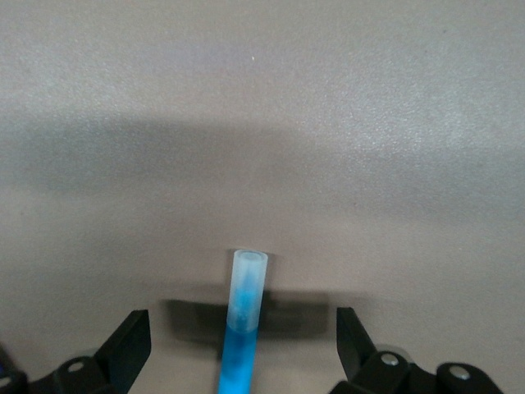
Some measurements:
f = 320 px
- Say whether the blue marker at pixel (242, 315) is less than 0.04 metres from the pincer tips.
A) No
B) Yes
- B)
